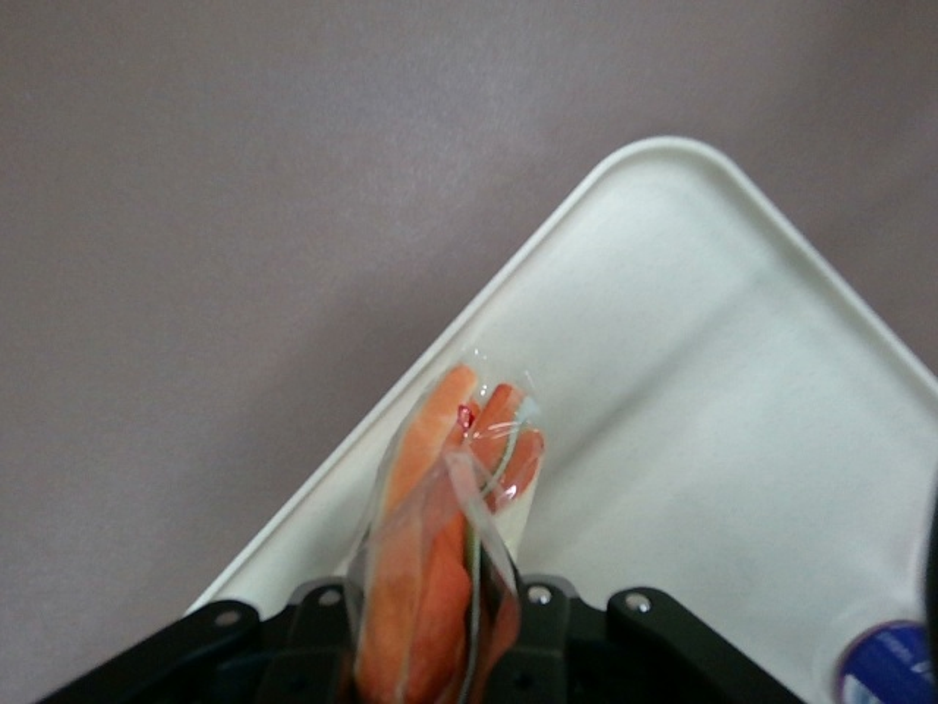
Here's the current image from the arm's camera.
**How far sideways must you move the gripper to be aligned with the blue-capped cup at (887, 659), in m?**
0.17 right

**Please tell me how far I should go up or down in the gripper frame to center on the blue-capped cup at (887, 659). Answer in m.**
0.07 down

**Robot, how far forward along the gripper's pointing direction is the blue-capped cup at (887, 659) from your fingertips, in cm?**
5

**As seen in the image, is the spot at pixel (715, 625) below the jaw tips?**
yep

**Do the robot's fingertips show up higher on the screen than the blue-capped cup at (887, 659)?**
yep

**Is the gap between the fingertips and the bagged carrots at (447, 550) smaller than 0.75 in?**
nope

